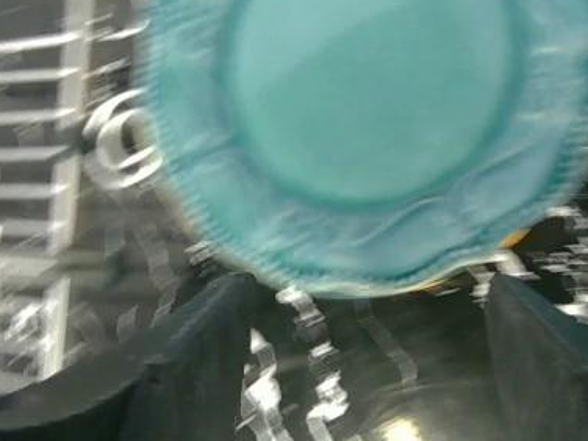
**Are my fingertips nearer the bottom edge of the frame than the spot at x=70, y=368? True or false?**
False.

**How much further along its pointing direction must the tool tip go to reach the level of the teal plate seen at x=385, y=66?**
5.4 in forward.

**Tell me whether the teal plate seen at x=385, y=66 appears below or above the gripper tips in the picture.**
Above.

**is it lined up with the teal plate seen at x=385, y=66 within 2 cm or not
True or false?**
false

